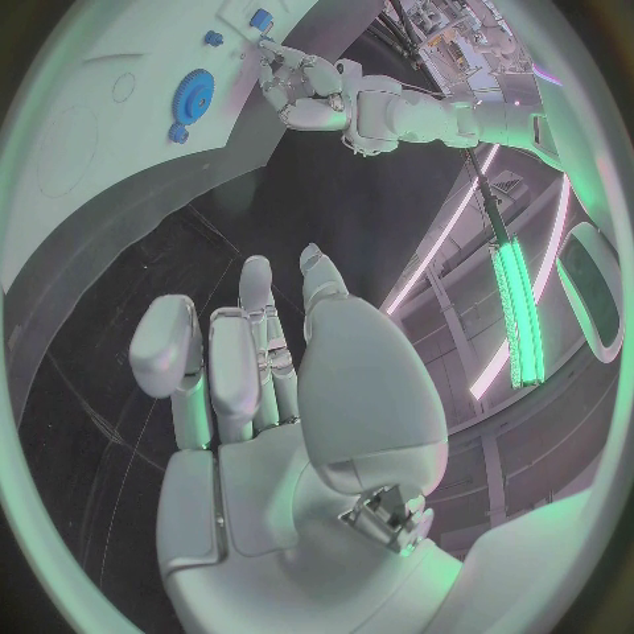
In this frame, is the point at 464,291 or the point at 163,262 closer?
the point at 163,262

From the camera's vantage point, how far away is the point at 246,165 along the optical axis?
0.476 metres

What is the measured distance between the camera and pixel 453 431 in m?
1.197

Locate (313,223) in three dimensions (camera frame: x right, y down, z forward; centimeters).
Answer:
(1.7, -44.6, 101.9)

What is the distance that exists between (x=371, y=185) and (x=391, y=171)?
0.187 m

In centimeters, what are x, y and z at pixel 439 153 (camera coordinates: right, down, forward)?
(102.7, -104.4, 97.8)

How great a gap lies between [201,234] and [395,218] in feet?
4.057

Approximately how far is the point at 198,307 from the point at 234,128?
570 millimetres

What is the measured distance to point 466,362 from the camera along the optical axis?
61.70 inches

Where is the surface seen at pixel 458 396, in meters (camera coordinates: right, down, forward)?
(1.964, 0.857, 1.792)

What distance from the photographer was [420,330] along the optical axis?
9.025 feet

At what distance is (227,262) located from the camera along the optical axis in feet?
2.604

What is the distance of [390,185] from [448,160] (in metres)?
0.704

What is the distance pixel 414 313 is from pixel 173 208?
358.2 centimetres

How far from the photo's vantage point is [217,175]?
13.78 inches

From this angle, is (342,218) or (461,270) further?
(461,270)

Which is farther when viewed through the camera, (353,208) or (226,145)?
(353,208)

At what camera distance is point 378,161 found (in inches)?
36.94

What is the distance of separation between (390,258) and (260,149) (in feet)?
3.653

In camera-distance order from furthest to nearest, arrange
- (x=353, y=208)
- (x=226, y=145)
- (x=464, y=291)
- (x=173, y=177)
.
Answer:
(x=464, y=291) → (x=353, y=208) → (x=226, y=145) → (x=173, y=177)

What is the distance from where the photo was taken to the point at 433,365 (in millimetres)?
2243

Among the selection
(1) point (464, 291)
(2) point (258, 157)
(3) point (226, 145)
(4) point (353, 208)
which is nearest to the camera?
(3) point (226, 145)

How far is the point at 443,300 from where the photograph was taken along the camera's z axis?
2.171m
